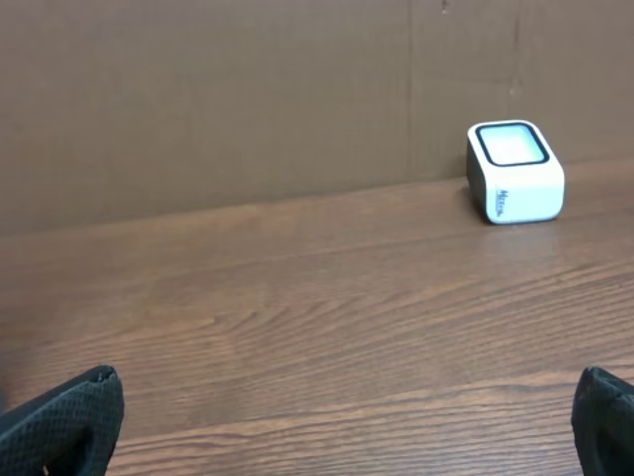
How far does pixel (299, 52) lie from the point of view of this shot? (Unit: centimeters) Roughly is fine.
It's about 56 cm away.
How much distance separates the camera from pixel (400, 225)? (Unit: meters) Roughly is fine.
Approximately 0.53 m.
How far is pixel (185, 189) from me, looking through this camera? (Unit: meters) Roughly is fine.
It's about 0.64 m away.
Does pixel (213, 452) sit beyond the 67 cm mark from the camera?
No
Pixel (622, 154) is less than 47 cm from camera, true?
No
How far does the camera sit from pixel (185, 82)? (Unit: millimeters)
Pixel (185, 82) sits about 570 mm away.
